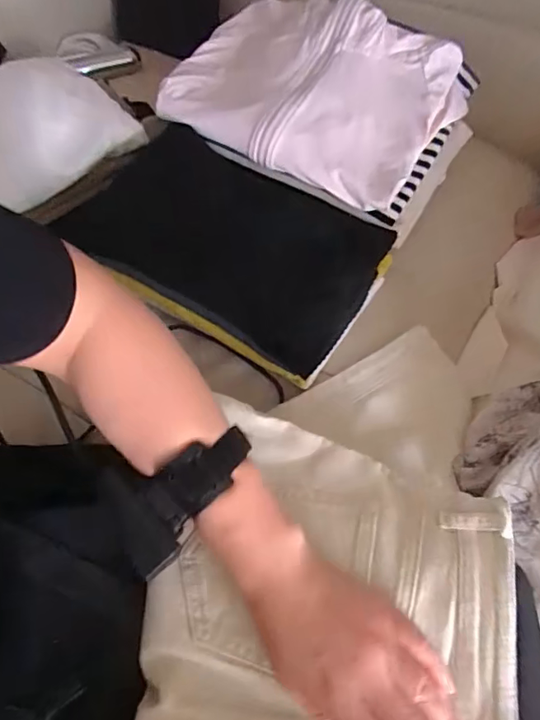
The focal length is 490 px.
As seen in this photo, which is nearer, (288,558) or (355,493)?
(288,558)

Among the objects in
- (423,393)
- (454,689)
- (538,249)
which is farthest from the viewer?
(538,249)

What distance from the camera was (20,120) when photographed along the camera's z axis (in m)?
0.581

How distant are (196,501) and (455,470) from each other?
26.7 centimetres

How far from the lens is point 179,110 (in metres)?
0.584

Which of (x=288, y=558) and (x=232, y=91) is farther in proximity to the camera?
(x=232, y=91)

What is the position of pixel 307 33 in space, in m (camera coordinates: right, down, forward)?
(0.044, -0.353, 0.583)

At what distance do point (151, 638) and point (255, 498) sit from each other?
0.123 metres

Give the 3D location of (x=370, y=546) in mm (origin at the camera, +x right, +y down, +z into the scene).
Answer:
(70, 130, 325)

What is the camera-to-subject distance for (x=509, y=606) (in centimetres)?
30.1

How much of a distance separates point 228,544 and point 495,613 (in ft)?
0.591

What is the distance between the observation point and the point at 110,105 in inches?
24.91

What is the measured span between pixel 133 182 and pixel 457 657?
56.2cm

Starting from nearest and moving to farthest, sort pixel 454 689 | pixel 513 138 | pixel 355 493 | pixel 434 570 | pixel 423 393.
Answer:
pixel 454 689 → pixel 434 570 → pixel 355 493 → pixel 423 393 → pixel 513 138

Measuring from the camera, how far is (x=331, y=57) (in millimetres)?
559

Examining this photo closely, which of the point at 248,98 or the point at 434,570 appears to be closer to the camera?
the point at 434,570

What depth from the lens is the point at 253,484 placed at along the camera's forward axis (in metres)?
0.309

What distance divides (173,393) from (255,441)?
0.105 meters

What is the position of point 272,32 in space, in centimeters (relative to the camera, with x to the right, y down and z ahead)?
(0.6, -36.5, 60.4)

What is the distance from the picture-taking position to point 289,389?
0.503 metres

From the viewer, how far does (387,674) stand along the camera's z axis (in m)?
0.262

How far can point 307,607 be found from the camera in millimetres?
279

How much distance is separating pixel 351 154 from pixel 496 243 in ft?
0.764
